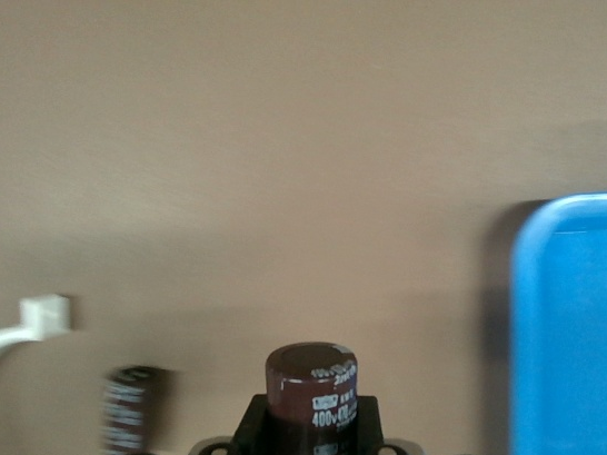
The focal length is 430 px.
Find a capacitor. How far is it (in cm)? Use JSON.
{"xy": [311, 423], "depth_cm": 13.0}
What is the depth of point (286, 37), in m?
0.261
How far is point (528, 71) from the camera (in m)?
0.259
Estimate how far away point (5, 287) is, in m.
0.291
